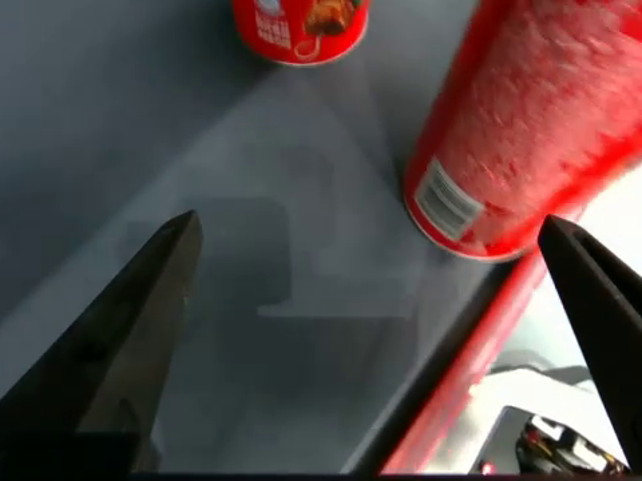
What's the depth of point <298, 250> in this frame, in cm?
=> 19
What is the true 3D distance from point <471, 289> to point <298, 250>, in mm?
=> 74
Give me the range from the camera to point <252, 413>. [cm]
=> 16
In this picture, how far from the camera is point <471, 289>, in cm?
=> 18
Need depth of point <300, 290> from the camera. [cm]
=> 18
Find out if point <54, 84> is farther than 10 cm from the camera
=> yes
